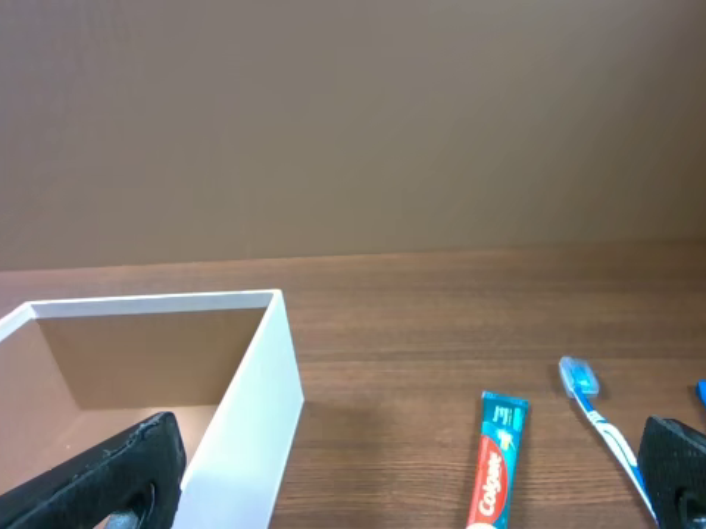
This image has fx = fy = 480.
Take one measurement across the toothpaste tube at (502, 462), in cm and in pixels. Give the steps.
Actual span: about 2.4 cm
Edge pixels: (478, 460), (516, 464)
Span in pixels = sqrt((516 - 478)^2 + (464 - 460)^2) = 38 px
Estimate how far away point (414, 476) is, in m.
0.310
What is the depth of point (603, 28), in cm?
51.6
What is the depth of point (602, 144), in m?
0.576
